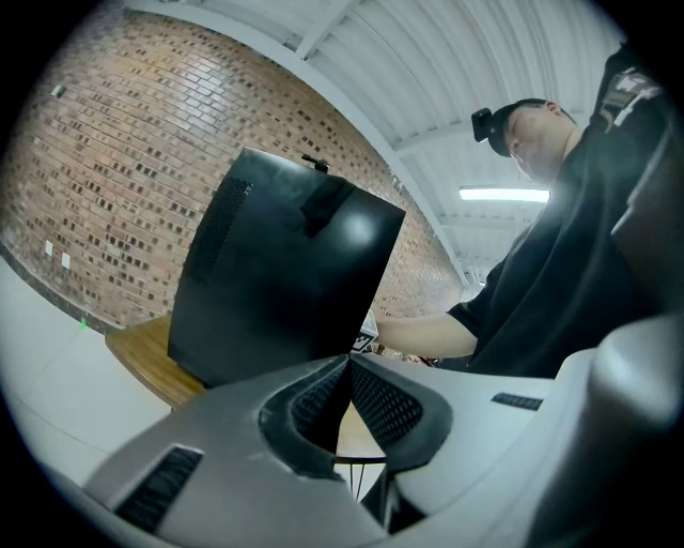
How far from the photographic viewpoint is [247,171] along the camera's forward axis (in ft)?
0.797

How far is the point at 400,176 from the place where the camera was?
1.863 metres

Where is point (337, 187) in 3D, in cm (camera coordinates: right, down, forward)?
(-1.4, -13.7, 25.0)

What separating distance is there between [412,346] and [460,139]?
203.2cm

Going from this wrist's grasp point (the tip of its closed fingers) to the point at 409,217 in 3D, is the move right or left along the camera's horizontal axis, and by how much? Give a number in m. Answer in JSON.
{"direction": "right", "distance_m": 0.912}

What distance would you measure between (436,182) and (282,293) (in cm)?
280.1

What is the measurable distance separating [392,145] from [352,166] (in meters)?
0.920

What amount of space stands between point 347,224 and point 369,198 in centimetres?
6.4

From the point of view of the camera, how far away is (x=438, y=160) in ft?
5.687

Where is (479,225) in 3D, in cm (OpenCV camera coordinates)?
(238.0, -80.8, 233.6)

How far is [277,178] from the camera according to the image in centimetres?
25.0

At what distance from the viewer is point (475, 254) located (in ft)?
11.763

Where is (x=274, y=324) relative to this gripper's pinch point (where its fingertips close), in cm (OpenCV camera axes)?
(-12.5, 3.5, 13.4)

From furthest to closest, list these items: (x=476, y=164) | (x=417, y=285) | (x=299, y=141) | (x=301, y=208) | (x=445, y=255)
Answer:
(x=445, y=255)
(x=417, y=285)
(x=476, y=164)
(x=299, y=141)
(x=301, y=208)

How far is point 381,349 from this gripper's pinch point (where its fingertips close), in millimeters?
2377

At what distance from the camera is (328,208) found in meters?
0.249

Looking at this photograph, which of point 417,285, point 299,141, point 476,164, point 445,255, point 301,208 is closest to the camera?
point 301,208

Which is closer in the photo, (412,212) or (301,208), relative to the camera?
(301,208)

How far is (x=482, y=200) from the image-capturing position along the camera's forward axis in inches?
77.56

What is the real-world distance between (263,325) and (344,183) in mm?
276

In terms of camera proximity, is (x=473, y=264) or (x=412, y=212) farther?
(x=473, y=264)

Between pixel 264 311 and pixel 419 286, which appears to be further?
pixel 419 286

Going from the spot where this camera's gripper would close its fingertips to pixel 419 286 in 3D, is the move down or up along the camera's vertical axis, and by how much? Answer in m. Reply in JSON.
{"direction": "down", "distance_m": 0.228}

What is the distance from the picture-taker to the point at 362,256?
0.879 feet

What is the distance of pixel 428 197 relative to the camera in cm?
255.3

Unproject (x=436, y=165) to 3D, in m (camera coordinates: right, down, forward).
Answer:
(1.263, -1.464, 1.834)

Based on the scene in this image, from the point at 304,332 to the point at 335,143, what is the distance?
5.336 feet
